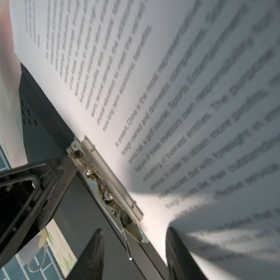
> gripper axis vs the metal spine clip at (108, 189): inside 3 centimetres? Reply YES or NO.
YES
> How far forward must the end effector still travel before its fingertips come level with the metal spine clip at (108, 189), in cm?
3.3 centimetres
